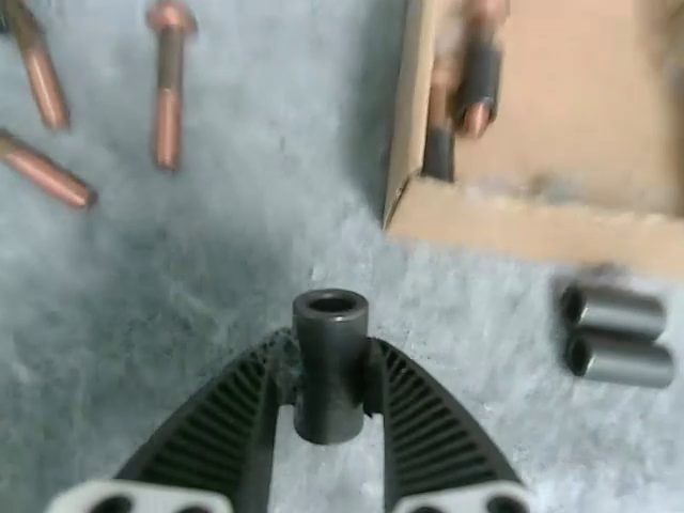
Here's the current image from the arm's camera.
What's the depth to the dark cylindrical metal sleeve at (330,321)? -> 11cm
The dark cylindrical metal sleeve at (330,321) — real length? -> 4cm
